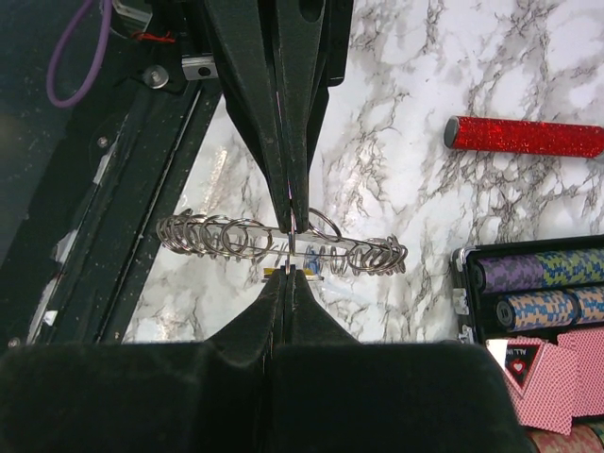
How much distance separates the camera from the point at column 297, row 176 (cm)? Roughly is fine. 14 centimetres
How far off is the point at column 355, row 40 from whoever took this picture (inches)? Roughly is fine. 19 inches
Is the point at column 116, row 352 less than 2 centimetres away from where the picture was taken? no
